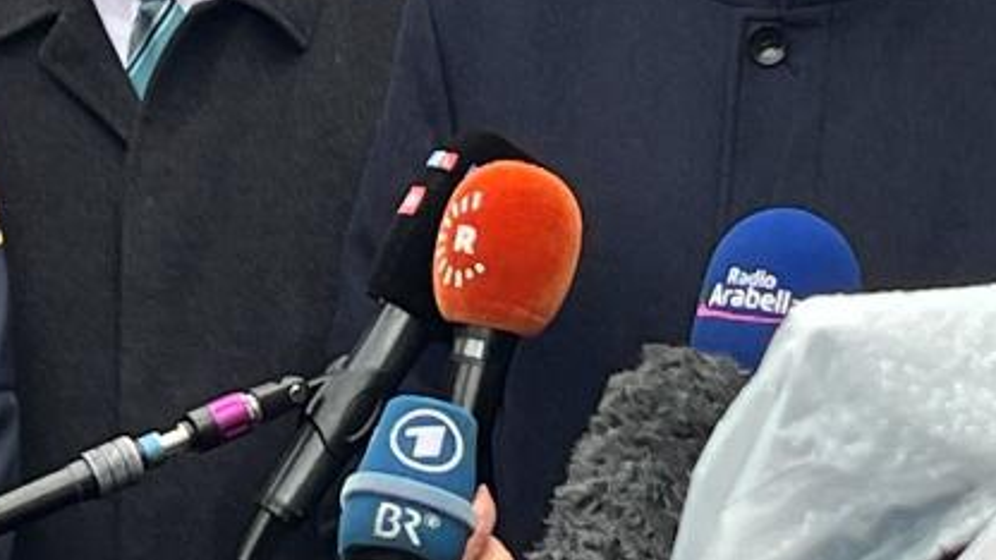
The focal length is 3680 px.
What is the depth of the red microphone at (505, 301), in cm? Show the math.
Edges: (538, 164), (457, 403)
True span across the line of sight: about 19.1 cm
Span in pixels = sqrt((538 - 457)^2 + (403 - 164)^2) = 252 px
Distance = focal length * true span / span in pixels = 3680 * 19.1 / 252 = 278.9 cm
